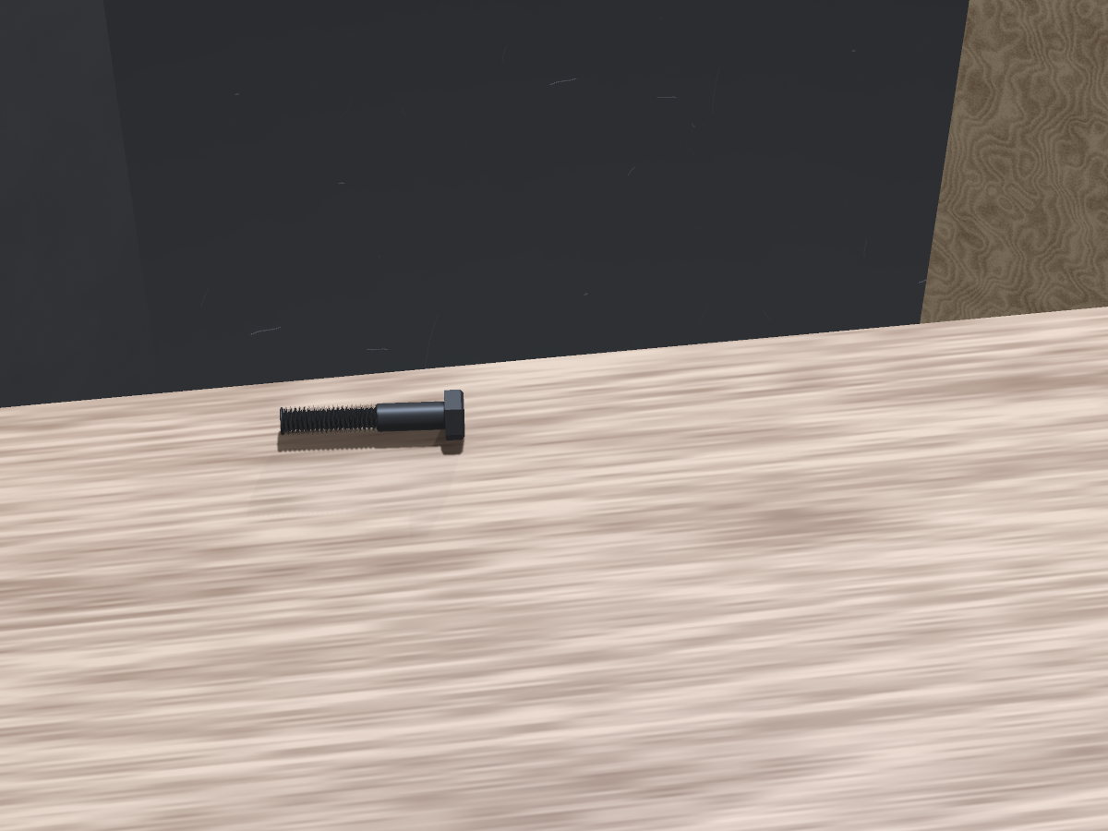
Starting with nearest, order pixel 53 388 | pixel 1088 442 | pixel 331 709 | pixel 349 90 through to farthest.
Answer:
pixel 331 709 → pixel 1088 442 → pixel 53 388 → pixel 349 90

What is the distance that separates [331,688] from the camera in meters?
0.444

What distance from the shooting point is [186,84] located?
2526 millimetres

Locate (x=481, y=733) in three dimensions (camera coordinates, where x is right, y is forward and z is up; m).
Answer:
(-0.011, 0.438, -0.050)

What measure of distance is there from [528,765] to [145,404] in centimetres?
10.0

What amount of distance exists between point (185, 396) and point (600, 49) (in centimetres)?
210.7

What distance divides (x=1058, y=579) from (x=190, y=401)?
15.0 centimetres

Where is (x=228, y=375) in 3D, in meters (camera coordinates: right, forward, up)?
(-0.265, 2.292, 0.033)

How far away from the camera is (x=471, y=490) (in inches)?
18.54

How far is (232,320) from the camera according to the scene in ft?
7.652

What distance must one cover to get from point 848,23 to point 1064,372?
2137mm

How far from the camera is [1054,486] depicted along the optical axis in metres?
0.473

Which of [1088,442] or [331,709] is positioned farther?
[1088,442]

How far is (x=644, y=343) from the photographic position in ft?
7.610

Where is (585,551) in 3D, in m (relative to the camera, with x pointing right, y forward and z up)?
(0.005, 0.462, -0.022)

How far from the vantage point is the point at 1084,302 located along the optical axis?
1.160 m

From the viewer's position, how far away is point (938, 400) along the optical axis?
48.5 cm

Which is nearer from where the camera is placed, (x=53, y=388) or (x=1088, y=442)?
(x=1088, y=442)

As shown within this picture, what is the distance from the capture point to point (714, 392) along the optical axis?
48.6 centimetres

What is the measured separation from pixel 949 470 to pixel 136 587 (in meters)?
0.137

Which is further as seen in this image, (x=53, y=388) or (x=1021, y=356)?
(x=53, y=388)

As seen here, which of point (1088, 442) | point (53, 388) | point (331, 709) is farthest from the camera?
point (53, 388)

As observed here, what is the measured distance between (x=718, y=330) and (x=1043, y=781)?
6.241 feet
